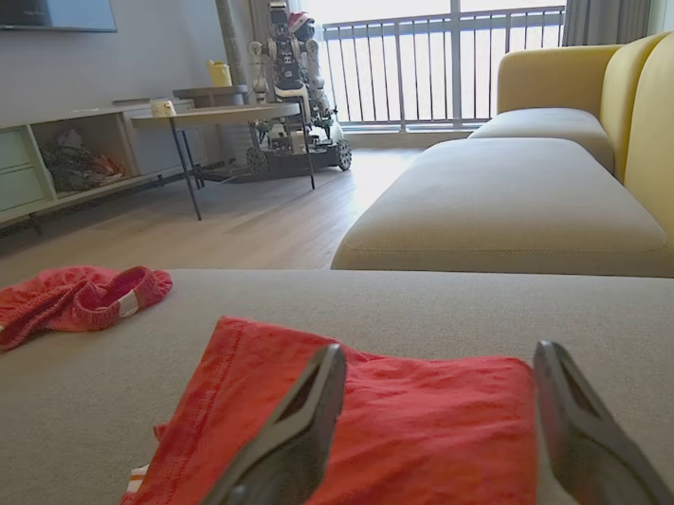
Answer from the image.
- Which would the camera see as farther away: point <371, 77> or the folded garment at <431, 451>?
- Point <371, 77>.
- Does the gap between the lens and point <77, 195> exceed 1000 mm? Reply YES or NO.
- YES.
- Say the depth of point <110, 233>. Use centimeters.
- 241.0 cm.
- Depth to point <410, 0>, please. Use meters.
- 3.822 m.
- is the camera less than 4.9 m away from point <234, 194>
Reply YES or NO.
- YES.
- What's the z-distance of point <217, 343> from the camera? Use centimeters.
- 32.7 cm.
